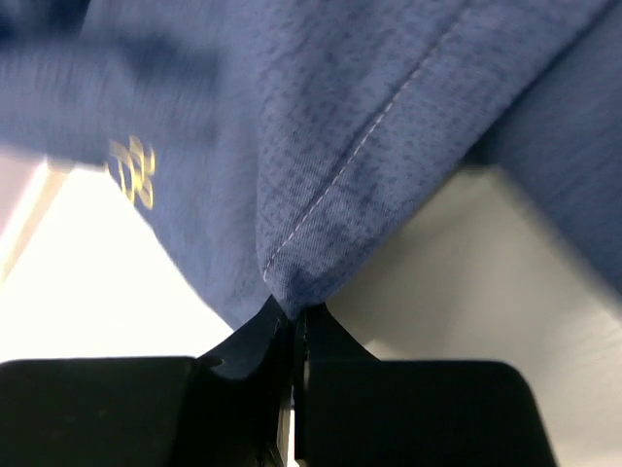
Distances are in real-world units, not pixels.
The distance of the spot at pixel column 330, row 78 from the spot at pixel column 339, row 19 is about 0.6in.
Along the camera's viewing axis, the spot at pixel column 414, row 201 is 4.2in out.
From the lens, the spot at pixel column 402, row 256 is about 5.1in away.
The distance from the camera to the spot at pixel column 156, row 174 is 6.5in.
